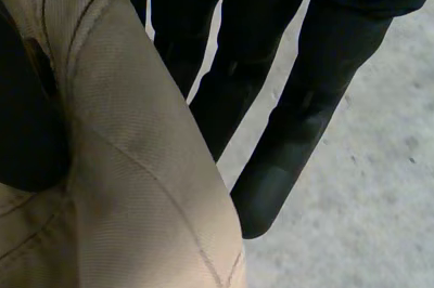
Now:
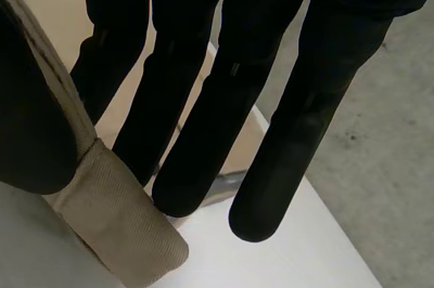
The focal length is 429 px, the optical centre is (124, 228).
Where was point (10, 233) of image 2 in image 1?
out of view
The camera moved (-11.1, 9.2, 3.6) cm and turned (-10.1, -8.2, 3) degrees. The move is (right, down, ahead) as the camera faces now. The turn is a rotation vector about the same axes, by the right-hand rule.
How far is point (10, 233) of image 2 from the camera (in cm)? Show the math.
In image 1: out of view, so can't triangulate
Estimated depth ≈ 18.3 cm
